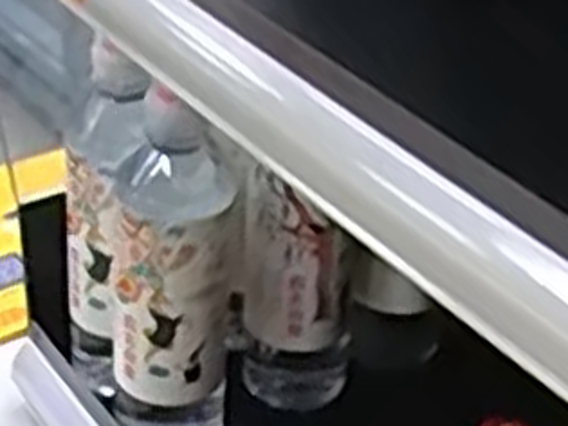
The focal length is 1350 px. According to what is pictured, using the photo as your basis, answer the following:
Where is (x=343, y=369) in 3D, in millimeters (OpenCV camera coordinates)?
(36, 96, 832)

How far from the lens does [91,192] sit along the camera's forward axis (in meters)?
0.743

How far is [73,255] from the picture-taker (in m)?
0.779

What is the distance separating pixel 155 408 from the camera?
74.6cm

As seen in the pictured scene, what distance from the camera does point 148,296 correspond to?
0.701 m

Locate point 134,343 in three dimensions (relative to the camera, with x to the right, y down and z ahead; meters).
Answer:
(-0.081, 0.071, 0.725)

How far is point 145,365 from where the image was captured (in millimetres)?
725

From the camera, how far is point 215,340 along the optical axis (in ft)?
2.388

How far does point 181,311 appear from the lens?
703mm

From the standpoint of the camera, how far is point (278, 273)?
2.491 ft

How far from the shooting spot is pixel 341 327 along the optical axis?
81.1 centimetres

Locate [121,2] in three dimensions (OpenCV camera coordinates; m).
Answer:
(-0.071, -0.092, 0.589)
